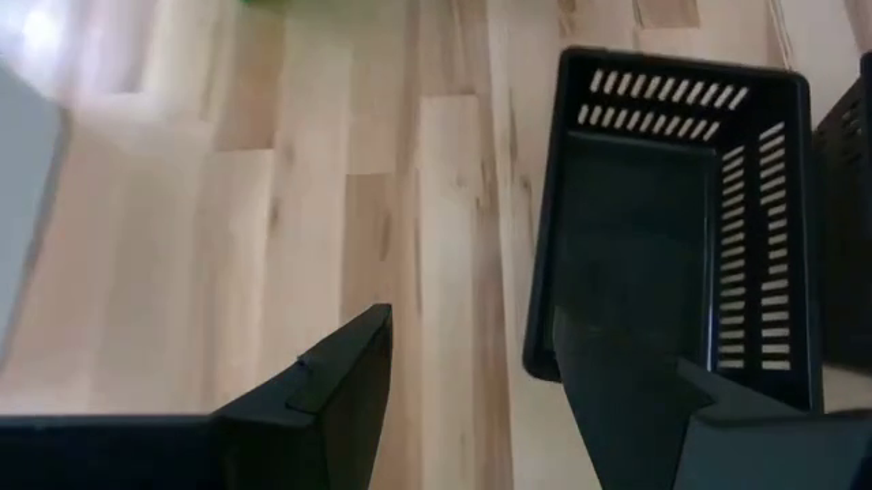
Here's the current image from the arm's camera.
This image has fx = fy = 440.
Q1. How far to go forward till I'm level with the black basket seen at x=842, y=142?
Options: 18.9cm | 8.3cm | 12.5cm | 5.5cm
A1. 12.5cm

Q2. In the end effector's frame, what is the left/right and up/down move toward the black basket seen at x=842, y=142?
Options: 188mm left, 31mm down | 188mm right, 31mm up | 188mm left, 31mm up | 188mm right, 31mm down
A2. 188mm right, 31mm up

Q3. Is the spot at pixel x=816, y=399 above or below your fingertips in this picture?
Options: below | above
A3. below

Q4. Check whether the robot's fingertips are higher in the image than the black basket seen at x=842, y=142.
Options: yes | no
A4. no

